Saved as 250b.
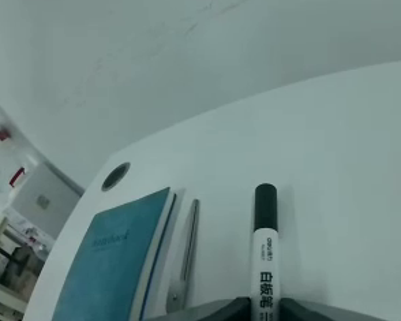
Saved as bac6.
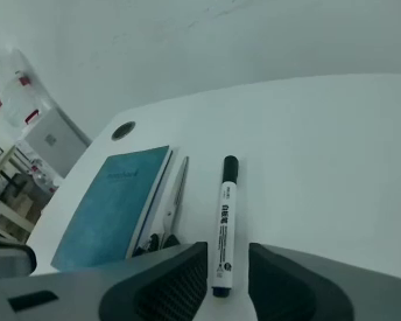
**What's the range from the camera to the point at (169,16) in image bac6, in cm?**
45.4 centimetres

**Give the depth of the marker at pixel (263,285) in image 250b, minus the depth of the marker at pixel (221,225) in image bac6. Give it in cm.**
-6.3 centimetres

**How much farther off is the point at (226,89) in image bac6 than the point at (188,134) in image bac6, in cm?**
7.4 centimetres

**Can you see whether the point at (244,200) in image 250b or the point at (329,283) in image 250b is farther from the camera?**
the point at (244,200) in image 250b

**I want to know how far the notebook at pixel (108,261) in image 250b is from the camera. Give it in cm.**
19.1 centimetres

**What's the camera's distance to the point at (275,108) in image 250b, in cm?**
26.4 centimetres

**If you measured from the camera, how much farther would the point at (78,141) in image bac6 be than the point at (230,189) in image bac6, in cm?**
90.4 centimetres

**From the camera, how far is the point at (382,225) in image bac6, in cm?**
10.4 centimetres

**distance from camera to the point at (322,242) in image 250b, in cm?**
10.4 centimetres

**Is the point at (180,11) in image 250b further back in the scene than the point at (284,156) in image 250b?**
yep

